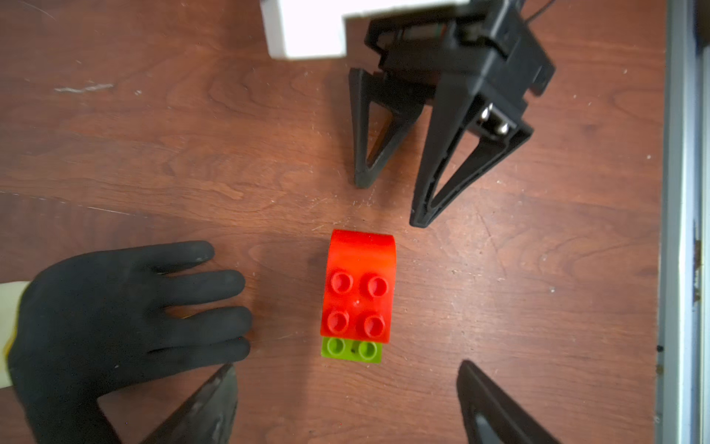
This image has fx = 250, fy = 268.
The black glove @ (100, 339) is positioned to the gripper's left.
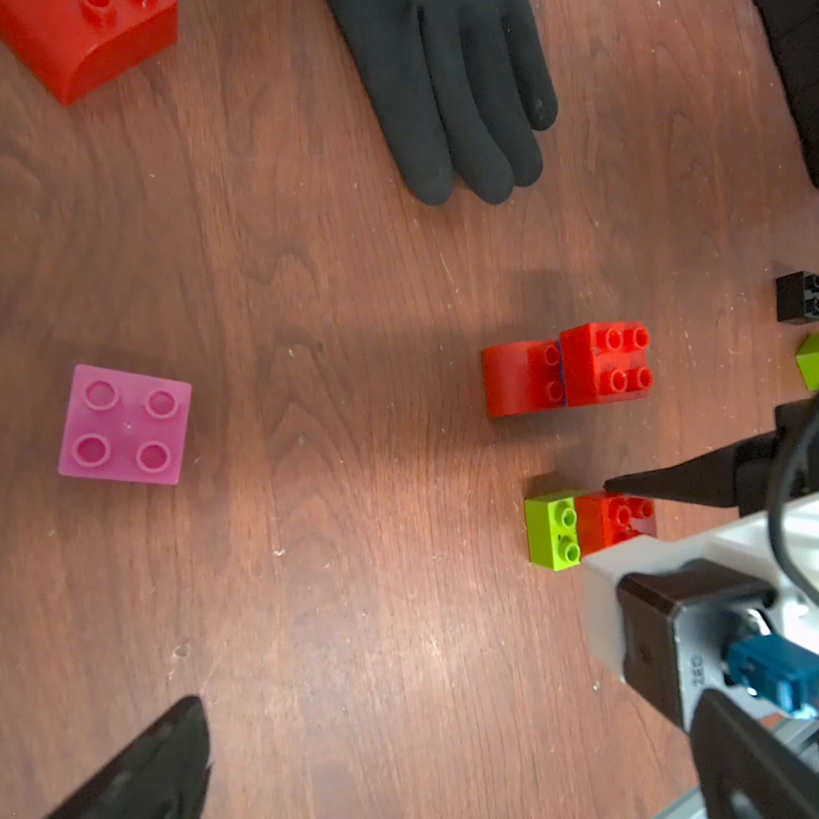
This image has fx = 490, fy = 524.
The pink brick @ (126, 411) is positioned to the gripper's left.
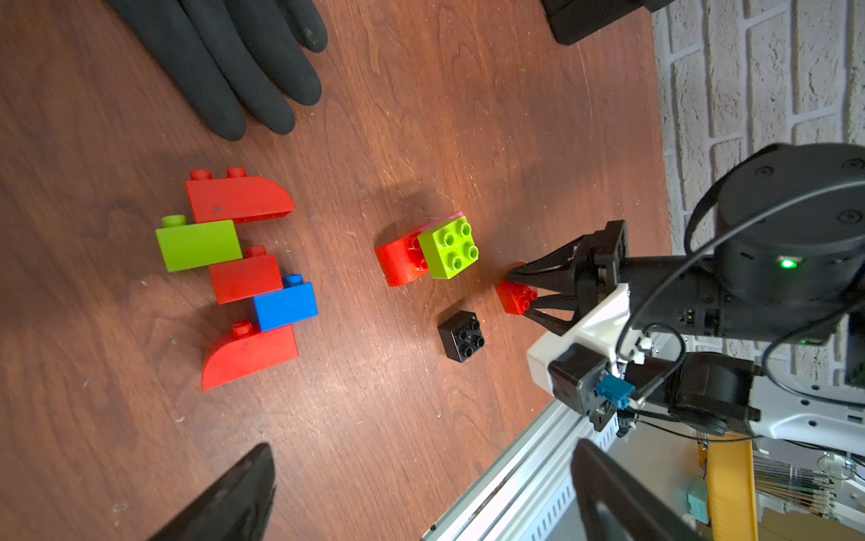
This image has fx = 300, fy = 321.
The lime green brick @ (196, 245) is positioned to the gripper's left.
